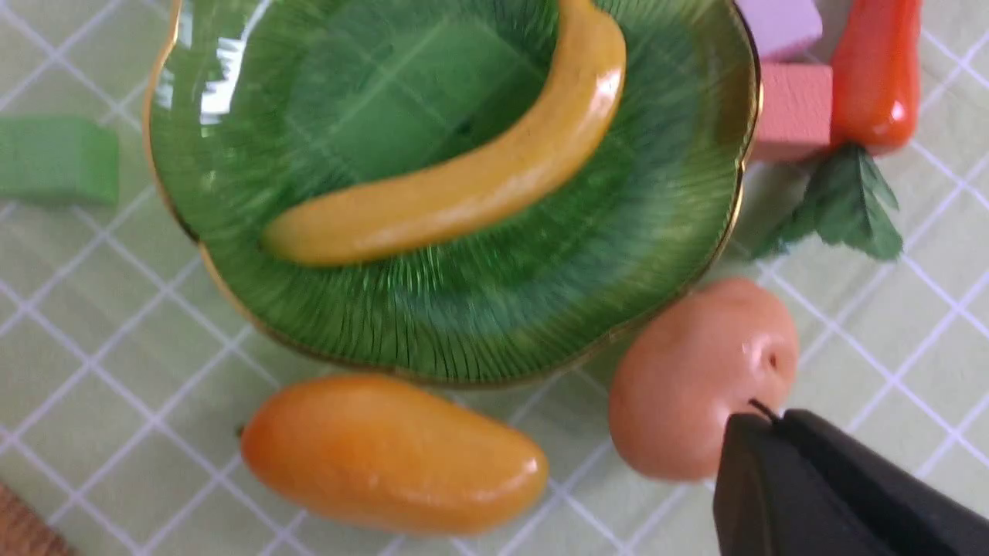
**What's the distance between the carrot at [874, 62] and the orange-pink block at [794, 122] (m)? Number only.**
0.043

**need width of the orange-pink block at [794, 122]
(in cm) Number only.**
2.8

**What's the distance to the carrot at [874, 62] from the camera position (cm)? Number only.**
28.9

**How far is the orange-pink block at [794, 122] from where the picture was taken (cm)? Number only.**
28.4

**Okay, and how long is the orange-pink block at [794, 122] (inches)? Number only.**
1.6

